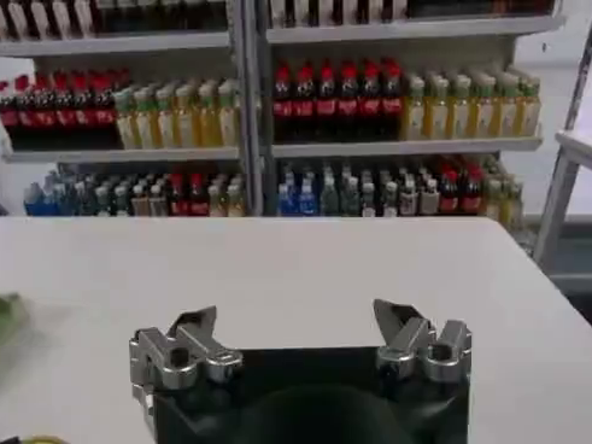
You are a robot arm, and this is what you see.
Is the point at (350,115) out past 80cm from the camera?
yes
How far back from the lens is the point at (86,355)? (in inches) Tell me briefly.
Measured from the camera, the point at (86,355) is 15.8in away.
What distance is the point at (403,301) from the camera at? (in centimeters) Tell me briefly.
Measured from the camera, the point at (403,301) is 47.4cm away.
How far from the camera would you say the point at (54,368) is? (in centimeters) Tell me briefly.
From the lens, the point at (54,368) is about 38.5cm away.
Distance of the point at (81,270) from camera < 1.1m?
yes
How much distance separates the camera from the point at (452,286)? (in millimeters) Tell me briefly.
Relative to the camera, the point at (452,286) sits at a depth of 498mm.
